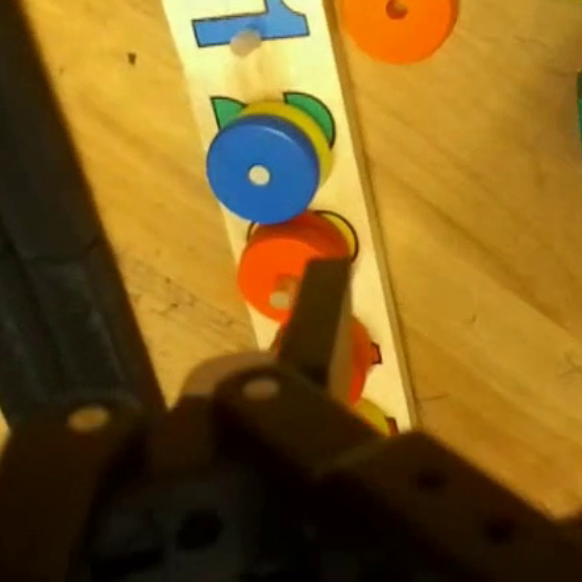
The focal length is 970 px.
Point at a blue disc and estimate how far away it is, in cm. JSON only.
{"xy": [261, 156], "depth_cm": 31.1}
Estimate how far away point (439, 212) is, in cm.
34.7
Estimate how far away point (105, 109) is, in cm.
34.8
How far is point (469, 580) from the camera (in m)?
0.079
